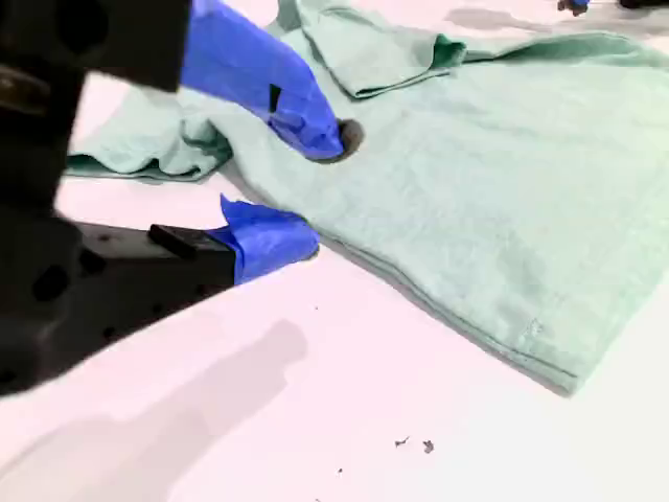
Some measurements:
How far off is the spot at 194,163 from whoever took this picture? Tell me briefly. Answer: Roughly 19 cm from the viewpoint.
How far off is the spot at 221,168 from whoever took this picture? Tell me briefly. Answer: Roughly 19 cm from the viewpoint.
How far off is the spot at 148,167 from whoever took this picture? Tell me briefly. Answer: Roughly 19 cm from the viewpoint.
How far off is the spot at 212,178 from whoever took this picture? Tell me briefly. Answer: Roughly 18 cm from the viewpoint.
